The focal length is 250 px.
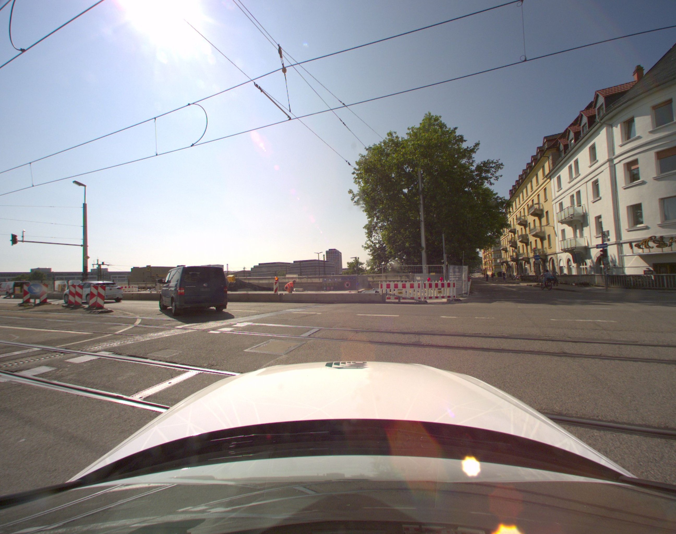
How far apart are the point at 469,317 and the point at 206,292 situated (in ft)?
30.6

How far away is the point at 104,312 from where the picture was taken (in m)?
11.3

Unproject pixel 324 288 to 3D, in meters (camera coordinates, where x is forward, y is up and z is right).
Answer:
(23.99, -2.18, -1.70)

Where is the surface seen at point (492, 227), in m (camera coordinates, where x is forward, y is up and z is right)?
(22.30, 3.33, 13.23)

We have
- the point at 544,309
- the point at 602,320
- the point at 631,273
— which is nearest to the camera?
the point at 602,320

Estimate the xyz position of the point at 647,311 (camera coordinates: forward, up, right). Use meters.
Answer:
(8.19, -1.49, 9.87)

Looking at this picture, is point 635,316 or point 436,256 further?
point 436,256

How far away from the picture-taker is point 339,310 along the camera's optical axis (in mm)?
10597

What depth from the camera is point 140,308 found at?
12.8 meters

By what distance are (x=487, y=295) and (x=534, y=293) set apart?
3.14 metres

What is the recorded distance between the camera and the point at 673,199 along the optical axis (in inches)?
712

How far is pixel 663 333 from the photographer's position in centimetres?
533

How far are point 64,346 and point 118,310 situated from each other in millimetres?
8347

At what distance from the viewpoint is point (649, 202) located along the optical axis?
18.9 m

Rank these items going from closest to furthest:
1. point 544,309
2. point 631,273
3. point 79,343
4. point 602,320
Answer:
point 79,343
point 602,320
point 544,309
point 631,273

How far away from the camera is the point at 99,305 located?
1242 centimetres

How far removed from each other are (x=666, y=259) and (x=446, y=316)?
73.3 feet

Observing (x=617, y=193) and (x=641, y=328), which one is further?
(x=617, y=193)

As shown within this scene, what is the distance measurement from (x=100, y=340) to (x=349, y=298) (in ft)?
32.0

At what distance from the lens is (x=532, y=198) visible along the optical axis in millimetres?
43703

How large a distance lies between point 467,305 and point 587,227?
25701 millimetres

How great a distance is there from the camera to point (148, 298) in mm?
18193
